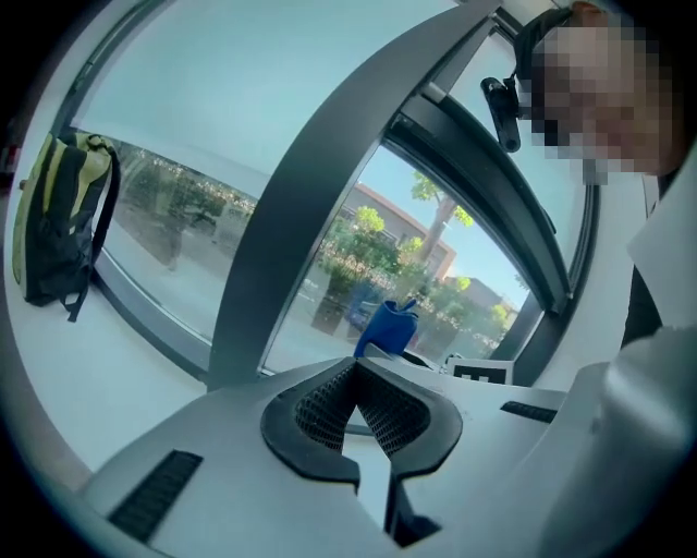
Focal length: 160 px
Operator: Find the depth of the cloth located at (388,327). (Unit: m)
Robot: 0.225 m
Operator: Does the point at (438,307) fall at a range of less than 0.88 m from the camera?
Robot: yes
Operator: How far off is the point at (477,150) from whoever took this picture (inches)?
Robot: 8.6 in
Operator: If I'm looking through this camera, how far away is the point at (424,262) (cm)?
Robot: 38.4 cm
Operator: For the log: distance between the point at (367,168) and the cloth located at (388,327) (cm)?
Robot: 29.6 cm
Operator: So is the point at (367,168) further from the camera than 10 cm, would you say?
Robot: yes
